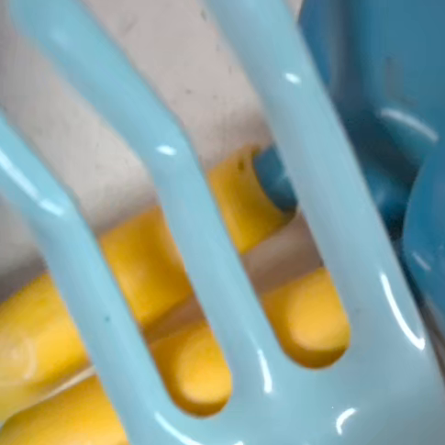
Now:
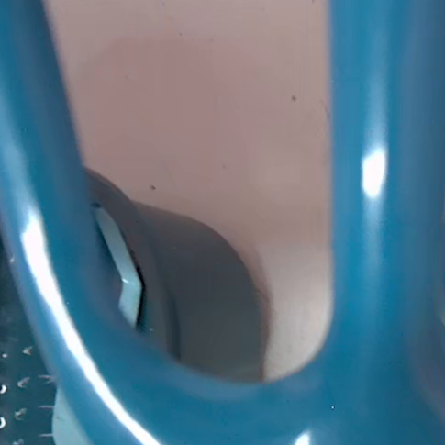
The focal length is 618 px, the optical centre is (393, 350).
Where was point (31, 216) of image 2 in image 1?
moved
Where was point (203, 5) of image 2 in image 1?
out of view
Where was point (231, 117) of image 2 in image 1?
out of view
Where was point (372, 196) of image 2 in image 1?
moved
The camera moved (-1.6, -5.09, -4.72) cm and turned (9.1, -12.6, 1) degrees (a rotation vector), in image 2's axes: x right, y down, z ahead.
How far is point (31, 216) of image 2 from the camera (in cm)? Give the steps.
Same point in image 1: it moved, so can't triangulate
Estimated depth ≈ 6.8 cm
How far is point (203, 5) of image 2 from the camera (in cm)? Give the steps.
Same point in image 1: out of view, so can't triangulate
Estimated depth ≈ 22.8 cm
